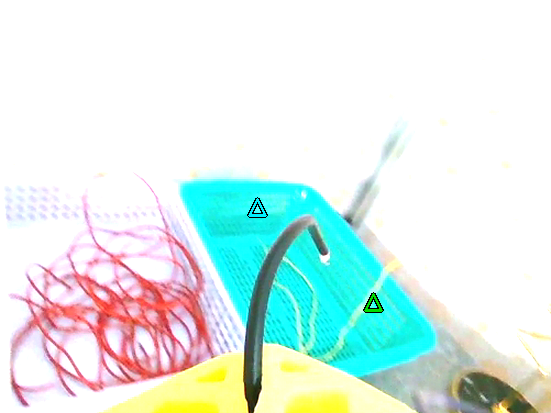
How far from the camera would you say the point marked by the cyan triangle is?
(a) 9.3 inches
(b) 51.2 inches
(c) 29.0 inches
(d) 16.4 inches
c
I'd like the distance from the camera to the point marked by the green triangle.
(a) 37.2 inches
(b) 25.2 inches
b
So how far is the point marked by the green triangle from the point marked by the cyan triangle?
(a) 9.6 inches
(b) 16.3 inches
a
